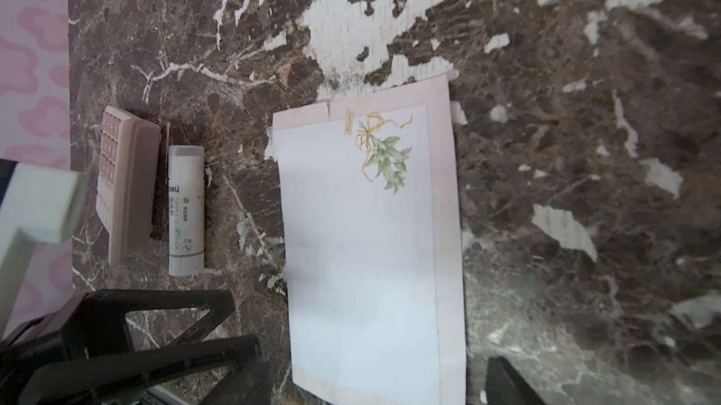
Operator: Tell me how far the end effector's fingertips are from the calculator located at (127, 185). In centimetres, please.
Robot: about 27.5 centimetres
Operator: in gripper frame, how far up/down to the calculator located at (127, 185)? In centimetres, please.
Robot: down 4.8 centimetres
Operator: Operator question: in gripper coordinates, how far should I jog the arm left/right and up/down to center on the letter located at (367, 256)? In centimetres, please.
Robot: left 0.3 centimetres, down 4.0 centimetres
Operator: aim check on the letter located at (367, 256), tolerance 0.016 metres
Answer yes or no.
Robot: no
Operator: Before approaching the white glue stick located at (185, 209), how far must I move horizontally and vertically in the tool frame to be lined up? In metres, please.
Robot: left 0.149 metres, down 0.057 metres
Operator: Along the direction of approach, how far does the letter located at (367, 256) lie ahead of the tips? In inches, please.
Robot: about 3.3 inches
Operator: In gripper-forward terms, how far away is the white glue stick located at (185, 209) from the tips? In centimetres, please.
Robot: about 15.4 centimetres
